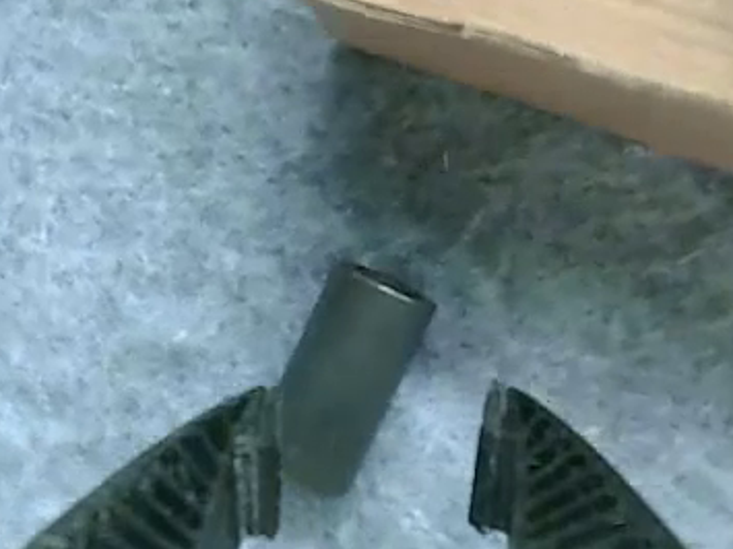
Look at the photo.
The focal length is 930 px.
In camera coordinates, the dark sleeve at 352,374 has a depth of fifteen centimetres.
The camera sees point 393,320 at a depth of fourteen centimetres.
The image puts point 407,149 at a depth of sixteen centimetres.
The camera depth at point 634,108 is twelve centimetres.
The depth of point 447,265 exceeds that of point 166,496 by five centimetres.
